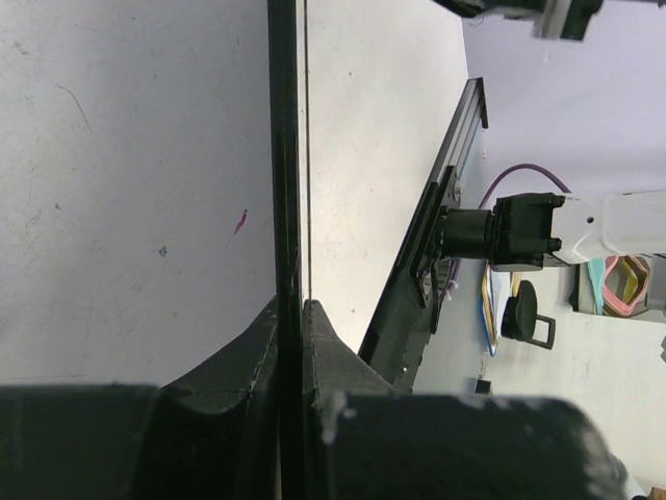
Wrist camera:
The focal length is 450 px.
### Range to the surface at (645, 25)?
0.594 metres.

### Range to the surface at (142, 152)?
0.190 metres.

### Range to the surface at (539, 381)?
2.501 metres.

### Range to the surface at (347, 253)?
0.370 metres.

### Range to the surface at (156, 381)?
0.205 metres.

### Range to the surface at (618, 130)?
0.710 metres.

